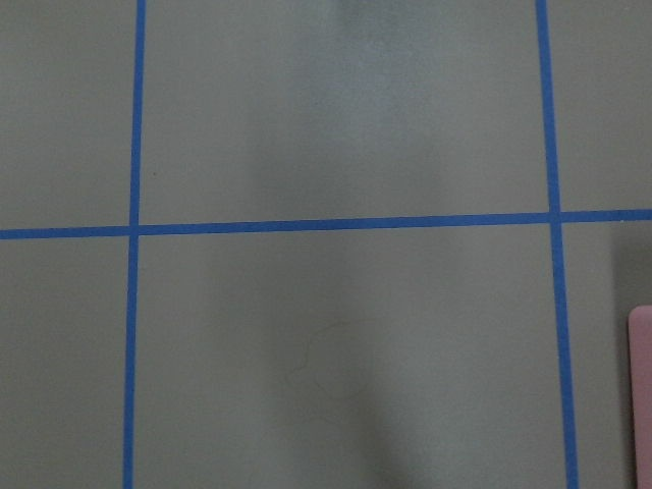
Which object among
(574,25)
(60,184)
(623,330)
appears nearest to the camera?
(623,330)

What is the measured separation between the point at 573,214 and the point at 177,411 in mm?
409

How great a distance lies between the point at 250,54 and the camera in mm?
474

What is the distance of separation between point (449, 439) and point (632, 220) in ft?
0.831

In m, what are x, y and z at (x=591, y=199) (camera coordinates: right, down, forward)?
(0.238, -0.039, 0.424)

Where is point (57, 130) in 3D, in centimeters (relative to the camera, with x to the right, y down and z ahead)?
(-28.1, -11.7, 49.0)

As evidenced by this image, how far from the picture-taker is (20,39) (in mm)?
505

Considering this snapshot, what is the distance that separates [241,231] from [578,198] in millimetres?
312

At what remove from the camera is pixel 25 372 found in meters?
0.469

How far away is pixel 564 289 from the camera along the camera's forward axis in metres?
0.419

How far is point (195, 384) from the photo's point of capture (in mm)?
448

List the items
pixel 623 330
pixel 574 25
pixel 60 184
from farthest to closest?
pixel 60 184 > pixel 574 25 > pixel 623 330

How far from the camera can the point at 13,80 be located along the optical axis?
0.501 meters

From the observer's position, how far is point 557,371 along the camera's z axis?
41.3 cm

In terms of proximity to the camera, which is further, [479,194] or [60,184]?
[60,184]

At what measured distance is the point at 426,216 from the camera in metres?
0.439

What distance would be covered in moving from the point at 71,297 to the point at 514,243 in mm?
432

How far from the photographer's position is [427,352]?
42.7cm

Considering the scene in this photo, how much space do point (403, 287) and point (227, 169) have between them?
0.206m

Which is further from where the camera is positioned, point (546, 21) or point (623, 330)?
point (546, 21)

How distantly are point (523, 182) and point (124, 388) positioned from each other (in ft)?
1.392

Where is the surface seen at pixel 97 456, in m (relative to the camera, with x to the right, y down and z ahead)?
(-0.221, 0.206, 0.452)
